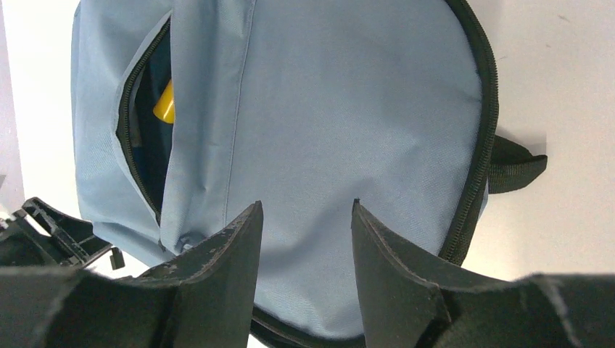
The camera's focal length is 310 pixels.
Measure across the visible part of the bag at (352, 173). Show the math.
Actual span ≈ 40.0 cm
Opposite edges: (76, 173), (539, 173)
Span in the image = 539 - 76 = 463 px
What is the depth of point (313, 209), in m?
0.222
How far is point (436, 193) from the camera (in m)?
0.178
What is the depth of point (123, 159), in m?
0.229
